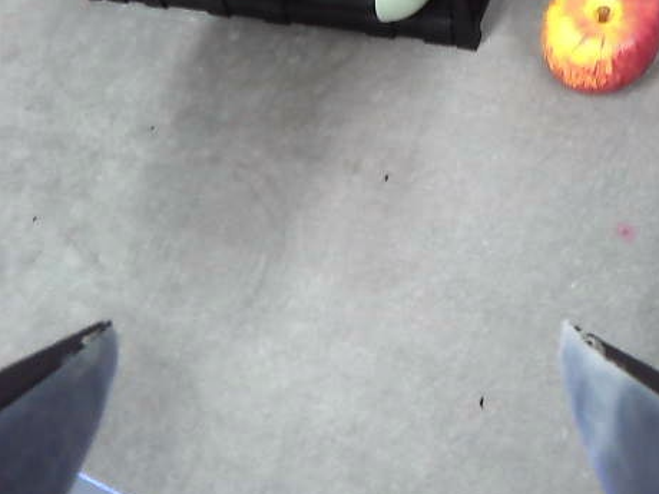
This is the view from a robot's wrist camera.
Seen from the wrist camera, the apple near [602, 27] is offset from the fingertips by 15 cm to the right.
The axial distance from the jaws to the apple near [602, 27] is 28 cm.
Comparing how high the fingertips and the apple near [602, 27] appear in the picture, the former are lower.
